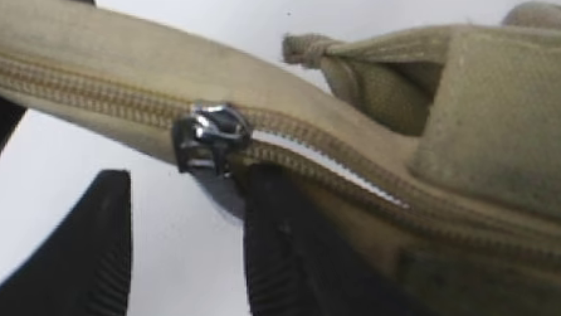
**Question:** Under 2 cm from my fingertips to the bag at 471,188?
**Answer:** no

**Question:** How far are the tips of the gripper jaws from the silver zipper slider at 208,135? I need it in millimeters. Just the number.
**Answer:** 21

